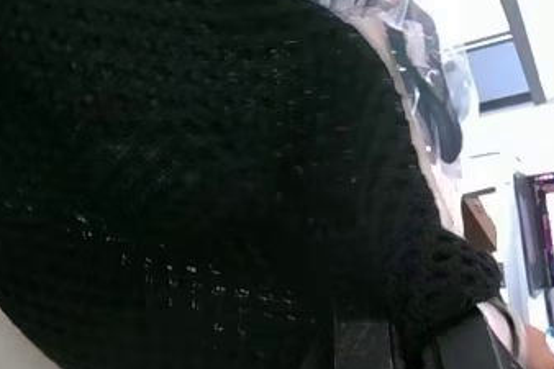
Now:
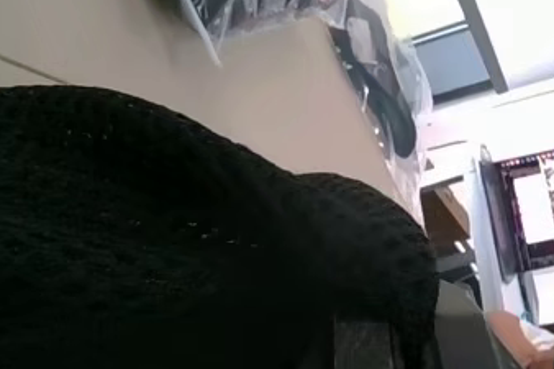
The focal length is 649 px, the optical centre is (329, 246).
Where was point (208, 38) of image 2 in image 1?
hidden
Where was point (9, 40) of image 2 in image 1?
hidden
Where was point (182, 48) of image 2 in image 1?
hidden
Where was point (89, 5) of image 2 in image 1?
out of view
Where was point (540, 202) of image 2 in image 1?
out of view
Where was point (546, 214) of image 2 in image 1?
out of view
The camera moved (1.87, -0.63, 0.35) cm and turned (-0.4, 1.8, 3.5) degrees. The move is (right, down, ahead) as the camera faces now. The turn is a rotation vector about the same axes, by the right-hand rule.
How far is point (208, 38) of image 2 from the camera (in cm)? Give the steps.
Same point in image 1: hidden, so can't triangulate
Depth: about 29.4 cm
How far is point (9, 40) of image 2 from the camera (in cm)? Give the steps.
Same point in image 1: hidden, so can't triangulate
Depth: about 21.3 cm
